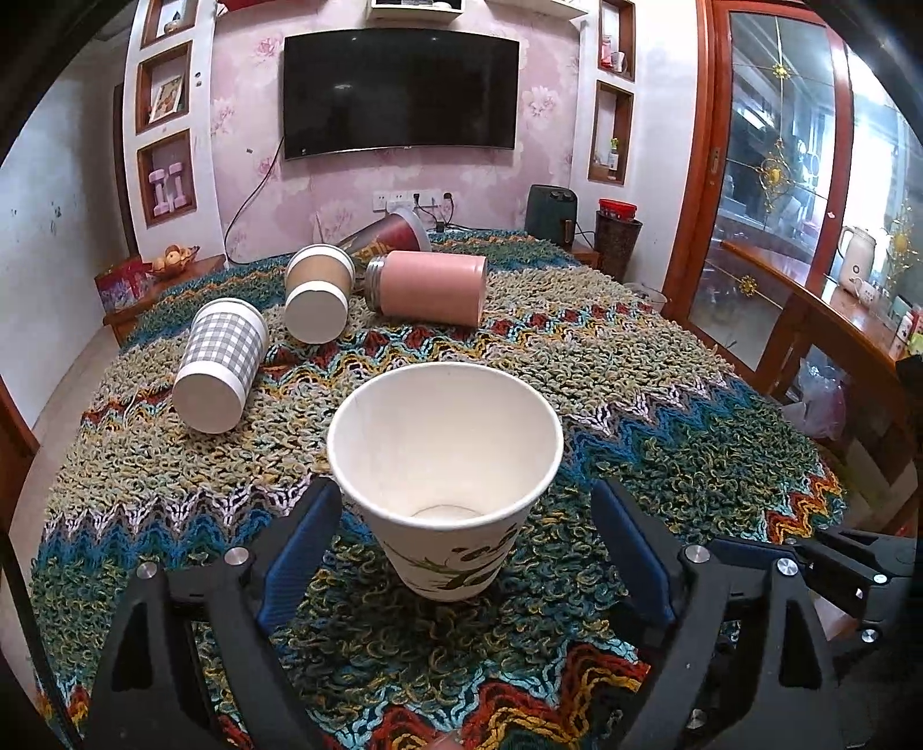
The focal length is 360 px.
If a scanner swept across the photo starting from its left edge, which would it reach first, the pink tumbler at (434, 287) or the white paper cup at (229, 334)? The white paper cup
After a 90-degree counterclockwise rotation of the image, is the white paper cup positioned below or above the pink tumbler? Below
